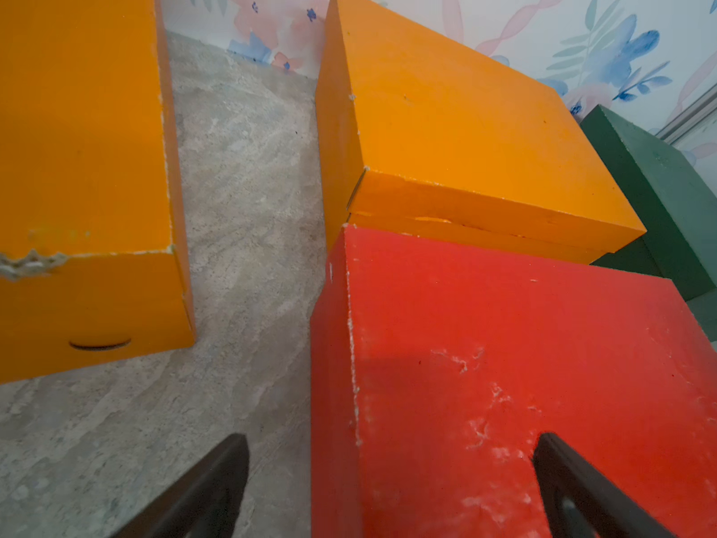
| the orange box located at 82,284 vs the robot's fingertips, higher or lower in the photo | higher |
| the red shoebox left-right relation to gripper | right |
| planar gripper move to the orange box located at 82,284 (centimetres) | left by 12.4, then up by 3.1 |
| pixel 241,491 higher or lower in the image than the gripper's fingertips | lower |
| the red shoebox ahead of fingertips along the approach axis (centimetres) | 6.4 |
